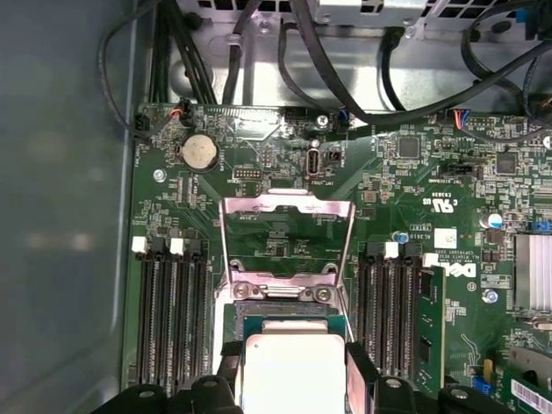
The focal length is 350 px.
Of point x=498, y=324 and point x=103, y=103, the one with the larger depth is point x=498, y=324.
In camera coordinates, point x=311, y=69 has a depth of 0.223 m.
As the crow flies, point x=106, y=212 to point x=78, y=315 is 0.052 m.
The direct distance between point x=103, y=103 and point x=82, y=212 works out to 0.056 m.
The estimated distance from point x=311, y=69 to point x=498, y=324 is 0.190 m.
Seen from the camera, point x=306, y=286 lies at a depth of 0.195 m.
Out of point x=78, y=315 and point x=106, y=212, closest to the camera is point x=78, y=315.
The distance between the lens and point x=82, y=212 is 0.157 m.
